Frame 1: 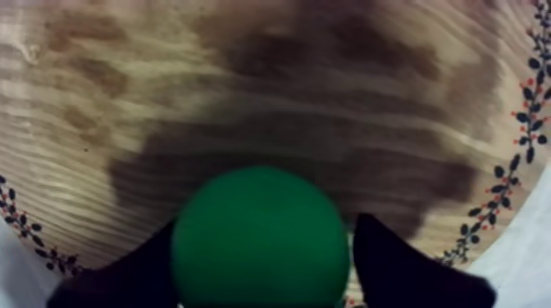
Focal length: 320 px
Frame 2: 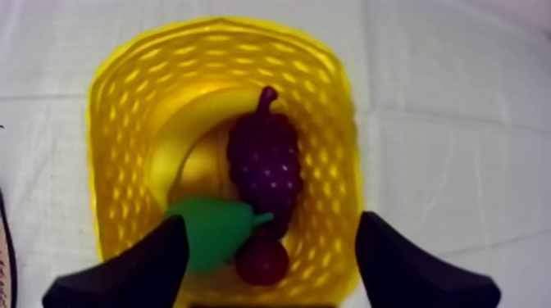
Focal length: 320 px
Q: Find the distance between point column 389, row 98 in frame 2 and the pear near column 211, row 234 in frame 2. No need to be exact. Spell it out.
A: twenty-four centimetres
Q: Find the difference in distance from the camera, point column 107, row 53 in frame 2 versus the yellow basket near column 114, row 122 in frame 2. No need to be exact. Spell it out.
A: eight centimetres
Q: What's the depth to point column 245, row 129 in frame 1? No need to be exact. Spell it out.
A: twelve centimetres
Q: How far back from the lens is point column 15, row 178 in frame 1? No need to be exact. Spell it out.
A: twelve centimetres
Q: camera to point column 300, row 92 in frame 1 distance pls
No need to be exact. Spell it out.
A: eleven centimetres
